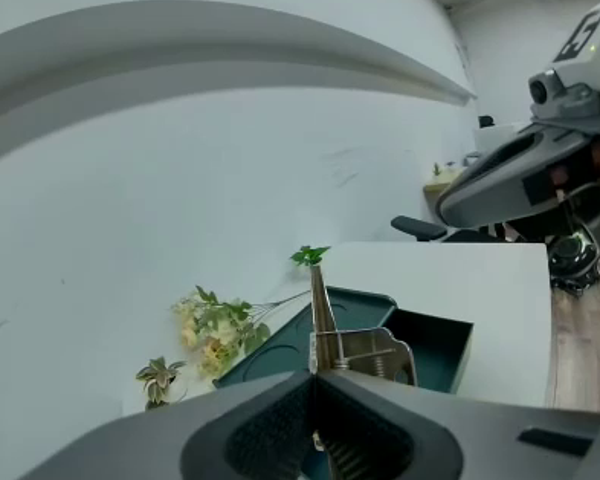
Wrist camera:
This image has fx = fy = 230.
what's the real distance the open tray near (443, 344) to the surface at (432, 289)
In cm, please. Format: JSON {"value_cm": 15.9}
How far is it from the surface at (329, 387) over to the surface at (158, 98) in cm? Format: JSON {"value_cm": 62.6}
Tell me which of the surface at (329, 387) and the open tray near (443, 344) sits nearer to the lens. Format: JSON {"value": "surface at (329, 387)"}
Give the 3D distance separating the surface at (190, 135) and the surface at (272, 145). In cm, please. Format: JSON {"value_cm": 23.3}
